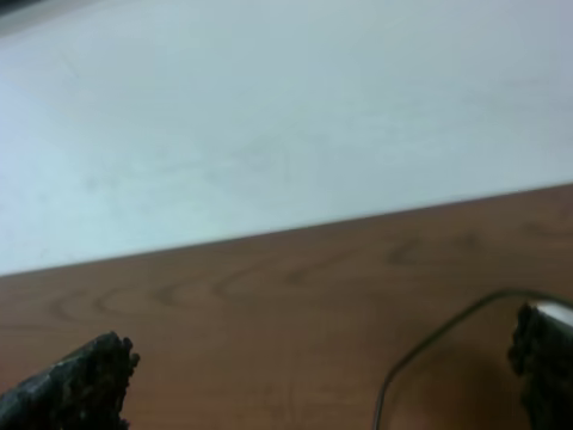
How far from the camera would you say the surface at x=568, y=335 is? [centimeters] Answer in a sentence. Measured from the camera, the surface at x=568, y=335 is 7.4 cm away.
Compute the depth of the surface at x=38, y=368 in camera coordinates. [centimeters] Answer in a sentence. The camera is separated from the surface at x=38, y=368 by 52.4 cm.
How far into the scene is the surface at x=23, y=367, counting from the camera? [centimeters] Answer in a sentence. From the viewpoint of this photo, the surface at x=23, y=367 is 53.6 cm away.
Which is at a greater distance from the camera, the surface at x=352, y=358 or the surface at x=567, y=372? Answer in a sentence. Comparing the surface at x=567, y=372 and the surface at x=352, y=358, the more distant object is the surface at x=352, y=358.
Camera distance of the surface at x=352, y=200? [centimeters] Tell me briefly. The surface at x=352, y=200 is at a depth of 55.8 cm.
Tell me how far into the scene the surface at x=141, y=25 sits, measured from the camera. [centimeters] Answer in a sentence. Seen from the camera, the surface at x=141, y=25 lies at a depth of 45.3 cm.
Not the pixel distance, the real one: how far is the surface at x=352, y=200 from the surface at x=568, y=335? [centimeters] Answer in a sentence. The estimated distance from the surface at x=568, y=335 to the surface at x=352, y=200 is 48.7 cm.
